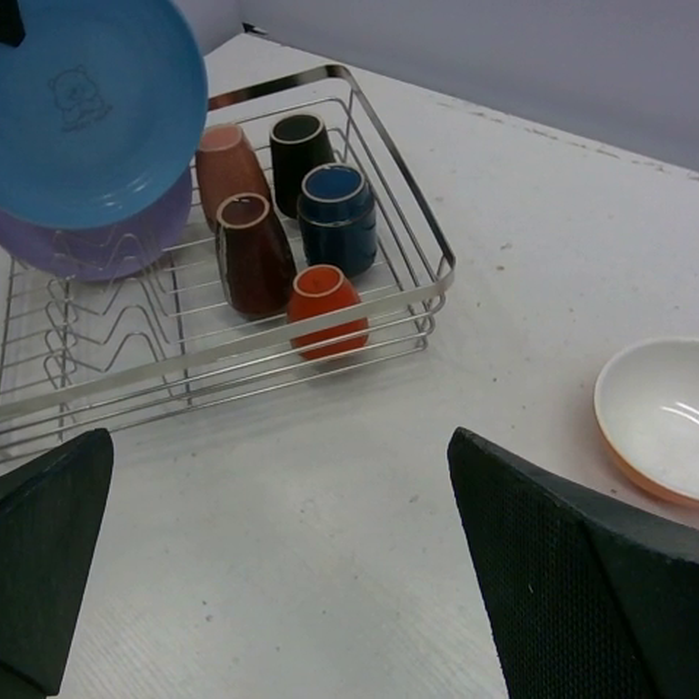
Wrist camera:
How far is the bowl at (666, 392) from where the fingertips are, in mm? 354 millimeters
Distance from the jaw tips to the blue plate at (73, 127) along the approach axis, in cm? 33.4 centimeters
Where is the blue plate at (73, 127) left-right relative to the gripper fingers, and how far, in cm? 15.9 centimeters left
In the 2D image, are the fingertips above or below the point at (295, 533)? above
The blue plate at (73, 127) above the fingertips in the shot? yes
